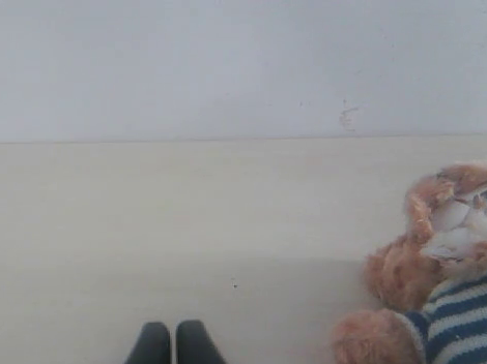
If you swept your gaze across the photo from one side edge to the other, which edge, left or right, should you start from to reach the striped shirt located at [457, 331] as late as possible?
left

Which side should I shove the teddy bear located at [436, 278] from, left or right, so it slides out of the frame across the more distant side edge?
right

